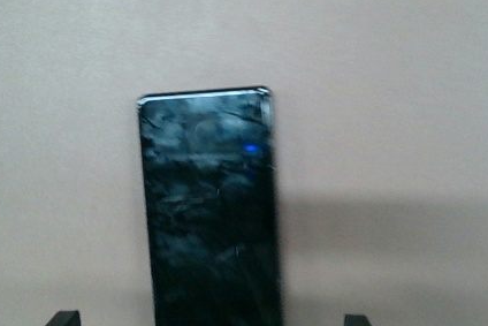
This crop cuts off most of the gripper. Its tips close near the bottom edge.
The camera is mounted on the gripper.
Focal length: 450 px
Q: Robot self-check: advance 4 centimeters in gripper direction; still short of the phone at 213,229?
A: yes
